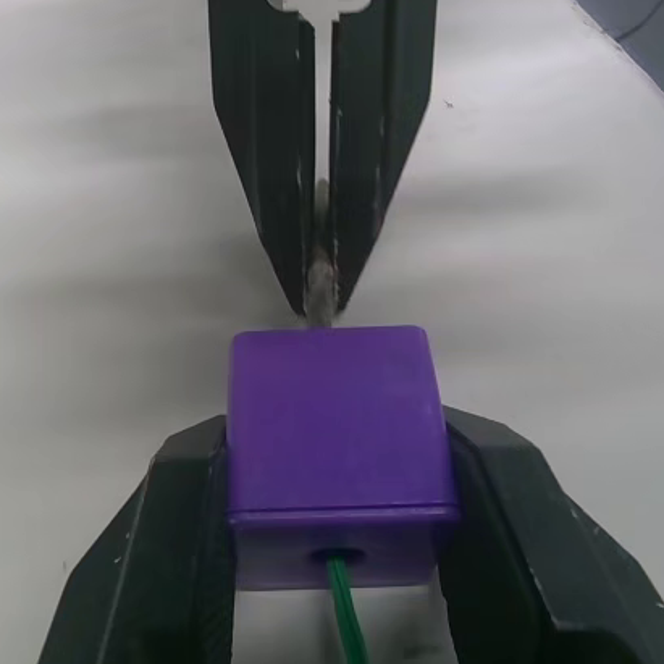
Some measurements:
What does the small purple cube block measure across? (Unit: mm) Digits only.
27
